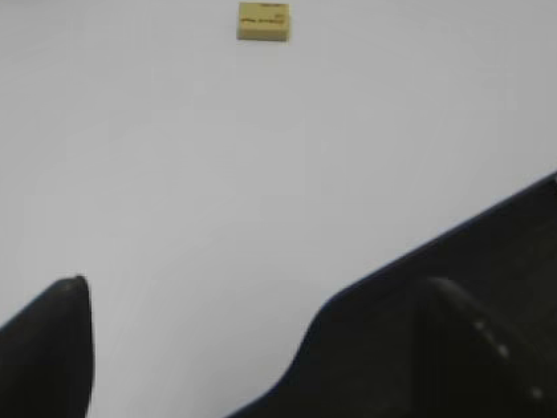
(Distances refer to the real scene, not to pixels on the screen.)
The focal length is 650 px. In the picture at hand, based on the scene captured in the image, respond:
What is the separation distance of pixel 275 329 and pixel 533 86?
0.693 ft

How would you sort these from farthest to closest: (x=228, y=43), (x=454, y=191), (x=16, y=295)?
(x=228, y=43)
(x=454, y=191)
(x=16, y=295)

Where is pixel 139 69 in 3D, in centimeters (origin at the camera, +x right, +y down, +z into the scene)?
(-8.3, -8.3, 38.2)

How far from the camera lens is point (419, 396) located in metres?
0.120

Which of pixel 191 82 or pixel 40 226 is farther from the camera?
pixel 191 82

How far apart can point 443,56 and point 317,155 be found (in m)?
0.105

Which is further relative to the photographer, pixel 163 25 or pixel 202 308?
pixel 163 25

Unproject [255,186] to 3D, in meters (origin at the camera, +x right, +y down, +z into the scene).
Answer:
(-0.013, -0.012, 0.357)

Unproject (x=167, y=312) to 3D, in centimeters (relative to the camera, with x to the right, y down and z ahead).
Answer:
(-5.5, 5.1, 32.8)

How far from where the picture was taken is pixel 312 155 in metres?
0.366

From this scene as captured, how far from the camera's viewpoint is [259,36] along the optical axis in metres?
0.391

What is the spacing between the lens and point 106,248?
33.8 cm

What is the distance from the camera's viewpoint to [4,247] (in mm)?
335

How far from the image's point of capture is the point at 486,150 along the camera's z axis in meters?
0.374

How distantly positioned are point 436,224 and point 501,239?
2.528 feet

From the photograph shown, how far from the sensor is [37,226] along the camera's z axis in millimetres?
340

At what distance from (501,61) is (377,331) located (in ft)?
2.235

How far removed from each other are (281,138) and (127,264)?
0.110 meters

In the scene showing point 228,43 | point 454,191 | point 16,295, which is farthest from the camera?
point 228,43

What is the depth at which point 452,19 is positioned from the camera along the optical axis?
409 millimetres

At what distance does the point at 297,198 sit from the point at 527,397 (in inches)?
10.81

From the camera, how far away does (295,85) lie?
1.259ft

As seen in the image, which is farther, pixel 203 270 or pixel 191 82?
pixel 191 82
